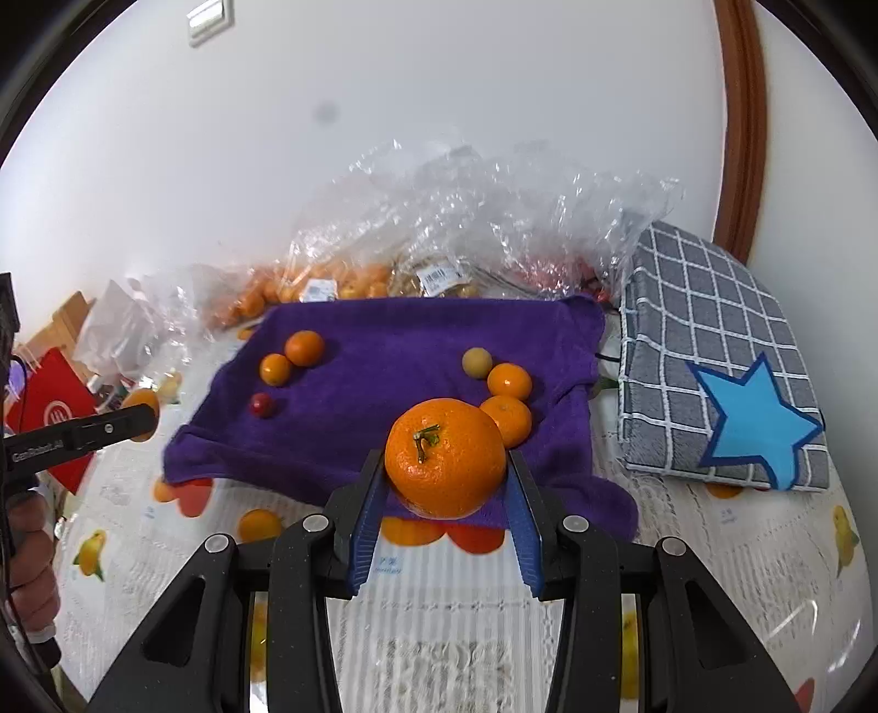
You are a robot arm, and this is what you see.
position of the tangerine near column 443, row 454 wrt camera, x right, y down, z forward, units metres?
(-0.001, 0.024, 0.098)
